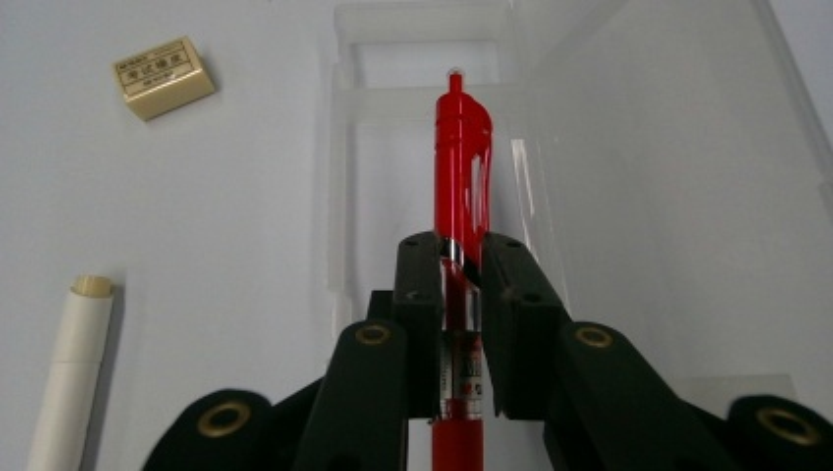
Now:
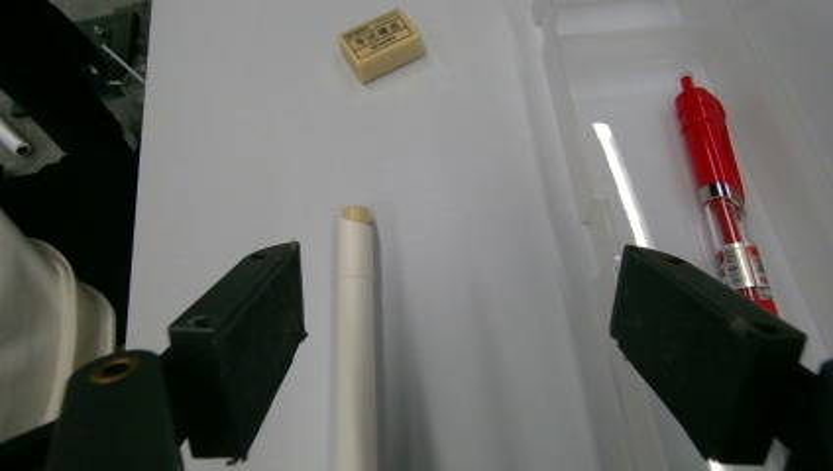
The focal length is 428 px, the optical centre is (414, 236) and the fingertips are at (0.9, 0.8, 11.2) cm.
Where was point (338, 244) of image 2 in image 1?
[60, 323]
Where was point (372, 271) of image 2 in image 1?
[99, 351]
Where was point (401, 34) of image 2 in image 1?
[182, 69]
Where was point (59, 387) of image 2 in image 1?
out of view
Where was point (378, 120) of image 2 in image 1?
[151, 166]
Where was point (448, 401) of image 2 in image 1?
out of view
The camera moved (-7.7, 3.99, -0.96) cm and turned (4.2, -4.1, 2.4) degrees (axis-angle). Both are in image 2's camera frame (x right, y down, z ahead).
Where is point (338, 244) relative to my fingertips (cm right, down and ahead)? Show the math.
In image 1: (60, 323)
Lens distortion: small
Corrected for the turn = (60, 323) rotated by (-4.2, 4.1, -2.4) degrees = (107, 364)
Parallax in x = 107 - 338 = -231 px
Pixels from centre = 107 - 414 = -307 px
Depth = (focal length · move right - pixels from centre · move ahead) / parallax = (428 · (-7.7) - (-307) · (-0.96)) / (-231) = (-3295.6 - 294.72) / (-231) = -3590.32 / (-231) = 15.5 cm
Right of the camera = (x - centre x) · depth / focal length = (338 - 414) · 15.5 / 428 = -2.8 cm
Down from the camera = (y - centre y) · depth / focal length = (244 - 236) · 15.5 / 428 = 0.3 cm
From the fingertips = (right, down, depth) - fingertips = (-2.8, 0.3, 15.5) - (0.9, 0.8, 11.2) = (-3.7, -0.5, 4.3) cm
Would closing now pinch that exact spot? no
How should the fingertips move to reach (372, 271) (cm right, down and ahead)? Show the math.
In image 1: (99, 351)
Lens distortion: small
Corrected for the turn = (99, 351) rotated by (-4.2, 4.1, -2.4) degrees = (143, 391)
Parallax in x = 143 - 372 = -229 px
Pixels from centre = 143 - 414 = -271 px
Depth = (focal length · move right - pixels from centre · move ahead) / parallax = (428 · (-7.7) - (-271) · (-0.96)) / (-229) = (-3295.6 - 260.16) / (-229) = -3555.76 / (-229) = 15.5 cm
Right of the camera = (x - centre x) · depth / focal length = (372 - 414) · 15.5 / 428 = -1.5 cm
Down from the camera = (y - centre y) · depth / focal length = (271 - 236) · 15.5 / 428 = 1.3 cm
From the fingertips = (right, down, depth) - fingertips = (-1.5, 1.3, 15.5) - (0.9, 0.8, 11.2) = (-2.4, 0.5, 4.3) cm
Would closing now pinch that exact spot? no
